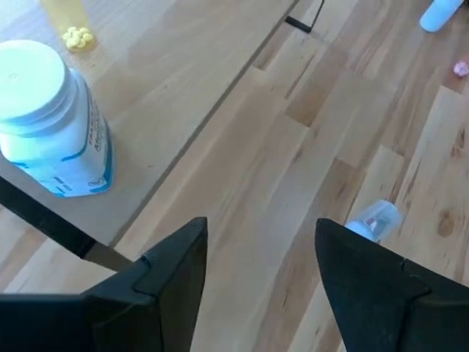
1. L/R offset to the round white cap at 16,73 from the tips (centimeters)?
From here, 9.7 cm left.
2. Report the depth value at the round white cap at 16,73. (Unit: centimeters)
It's 12.2 cm away.
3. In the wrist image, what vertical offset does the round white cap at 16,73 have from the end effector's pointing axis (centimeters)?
Approximately 5.2 cm up.
